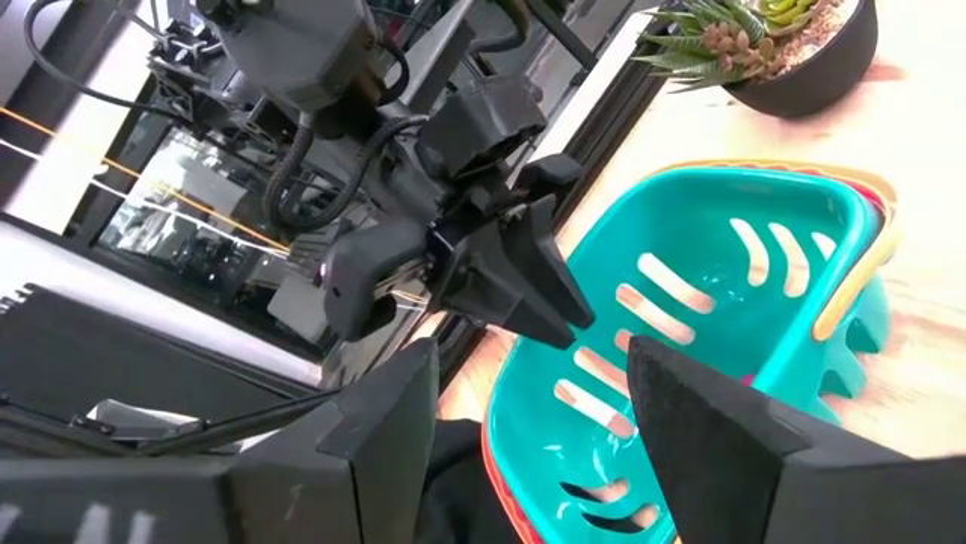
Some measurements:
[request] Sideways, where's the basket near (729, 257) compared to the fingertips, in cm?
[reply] 14.9 cm right
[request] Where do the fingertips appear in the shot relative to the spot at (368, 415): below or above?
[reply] above
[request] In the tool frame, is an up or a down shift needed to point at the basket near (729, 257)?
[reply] down
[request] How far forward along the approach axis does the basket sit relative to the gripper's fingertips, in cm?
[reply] 21.9 cm
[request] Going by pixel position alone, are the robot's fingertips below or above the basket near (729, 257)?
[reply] below
